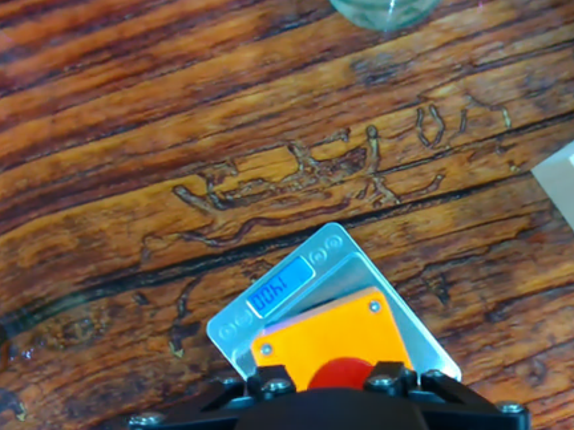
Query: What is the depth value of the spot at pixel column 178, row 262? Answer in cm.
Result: Around 38.6 cm.
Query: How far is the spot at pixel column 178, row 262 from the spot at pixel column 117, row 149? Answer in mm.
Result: Around 81 mm.
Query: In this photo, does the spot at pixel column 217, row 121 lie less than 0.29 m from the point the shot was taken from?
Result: No.
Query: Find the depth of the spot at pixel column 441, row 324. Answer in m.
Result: Around 0.373 m.
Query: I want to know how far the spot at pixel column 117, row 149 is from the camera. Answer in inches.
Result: Around 15.4 in.
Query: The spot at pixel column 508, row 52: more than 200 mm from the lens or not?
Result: Yes.
